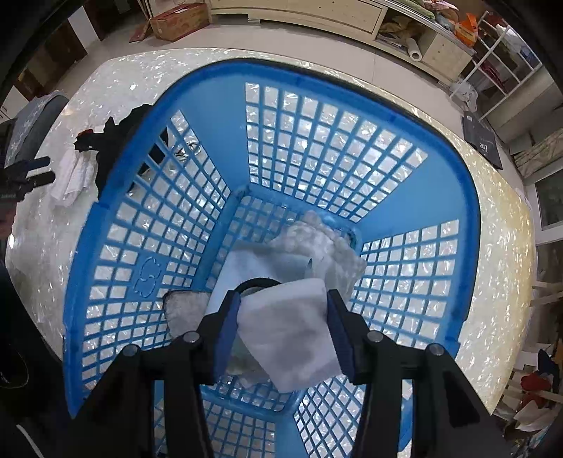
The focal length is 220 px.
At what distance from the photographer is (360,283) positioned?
0.581 feet

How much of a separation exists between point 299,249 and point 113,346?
0.524 ft

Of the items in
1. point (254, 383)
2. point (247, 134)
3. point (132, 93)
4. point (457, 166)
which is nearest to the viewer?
point (457, 166)

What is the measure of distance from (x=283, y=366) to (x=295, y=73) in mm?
157

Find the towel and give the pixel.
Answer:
[72,176]

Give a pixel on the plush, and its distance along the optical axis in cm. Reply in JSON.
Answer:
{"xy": [116, 144], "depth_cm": 17.0}

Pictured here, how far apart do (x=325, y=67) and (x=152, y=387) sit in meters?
0.399

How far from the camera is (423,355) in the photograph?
0.204 feet

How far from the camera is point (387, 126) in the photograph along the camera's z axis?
0.300 feet

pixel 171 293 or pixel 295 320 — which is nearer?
pixel 295 320

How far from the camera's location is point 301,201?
196mm

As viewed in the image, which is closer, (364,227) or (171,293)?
(171,293)

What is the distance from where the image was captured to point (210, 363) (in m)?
0.063

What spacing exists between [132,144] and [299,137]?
0.101m

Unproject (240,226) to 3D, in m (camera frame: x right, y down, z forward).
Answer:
(-0.040, -0.012, 0.200)

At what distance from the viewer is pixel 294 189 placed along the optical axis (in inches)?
7.27

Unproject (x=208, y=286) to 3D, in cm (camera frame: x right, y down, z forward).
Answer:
(-6.9, 4.4, 18.8)

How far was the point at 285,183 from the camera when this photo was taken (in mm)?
181

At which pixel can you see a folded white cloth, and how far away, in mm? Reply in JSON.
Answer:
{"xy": [285, 334], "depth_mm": 105}

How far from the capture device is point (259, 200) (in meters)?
0.204

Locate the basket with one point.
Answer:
[105,246]
